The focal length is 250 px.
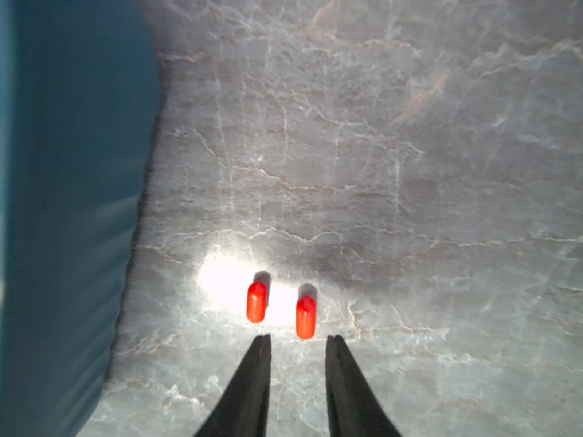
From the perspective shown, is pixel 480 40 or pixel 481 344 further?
pixel 481 344

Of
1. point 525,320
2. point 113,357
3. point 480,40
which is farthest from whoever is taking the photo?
point 113,357

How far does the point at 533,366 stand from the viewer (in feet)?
0.397

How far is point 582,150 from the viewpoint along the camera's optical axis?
97 mm

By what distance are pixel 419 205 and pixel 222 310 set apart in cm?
10.7

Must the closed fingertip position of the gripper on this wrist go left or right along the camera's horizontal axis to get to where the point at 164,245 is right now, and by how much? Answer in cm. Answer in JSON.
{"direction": "left", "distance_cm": 6.5}

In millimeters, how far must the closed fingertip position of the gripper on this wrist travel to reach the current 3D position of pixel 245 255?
47

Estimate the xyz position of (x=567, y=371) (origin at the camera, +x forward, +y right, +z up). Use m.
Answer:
(0.121, 0.137, -0.071)

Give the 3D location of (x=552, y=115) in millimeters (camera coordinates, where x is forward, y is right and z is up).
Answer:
(96, 105, 38)

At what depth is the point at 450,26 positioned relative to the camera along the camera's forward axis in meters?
0.092

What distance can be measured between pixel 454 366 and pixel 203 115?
166mm

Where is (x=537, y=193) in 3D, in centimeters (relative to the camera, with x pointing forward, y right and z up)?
(10.3, 10.5, 1.0)

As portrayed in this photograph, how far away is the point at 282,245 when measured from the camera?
117 millimetres

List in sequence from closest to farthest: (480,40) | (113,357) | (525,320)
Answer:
(480,40)
(525,320)
(113,357)

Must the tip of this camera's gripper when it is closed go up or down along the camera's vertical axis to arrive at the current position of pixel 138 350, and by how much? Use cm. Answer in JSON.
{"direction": "down", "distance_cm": 2.0}

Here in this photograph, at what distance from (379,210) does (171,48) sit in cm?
10.9

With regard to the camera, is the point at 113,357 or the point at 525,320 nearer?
the point at 525,320

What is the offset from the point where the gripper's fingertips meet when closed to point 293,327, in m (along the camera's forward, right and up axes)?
(0.031, -0.001, -0.003)

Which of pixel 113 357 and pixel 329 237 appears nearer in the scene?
pixel 329 237

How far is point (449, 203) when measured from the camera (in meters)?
0.106

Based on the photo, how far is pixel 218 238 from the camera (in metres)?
0.119

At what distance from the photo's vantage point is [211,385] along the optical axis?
0.462 feet

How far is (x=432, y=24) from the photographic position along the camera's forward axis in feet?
0.302

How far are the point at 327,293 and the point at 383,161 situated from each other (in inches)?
2.49

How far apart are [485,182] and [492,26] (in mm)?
56

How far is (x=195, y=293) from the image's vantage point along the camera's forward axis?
0.128 meters

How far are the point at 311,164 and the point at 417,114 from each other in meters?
0.047
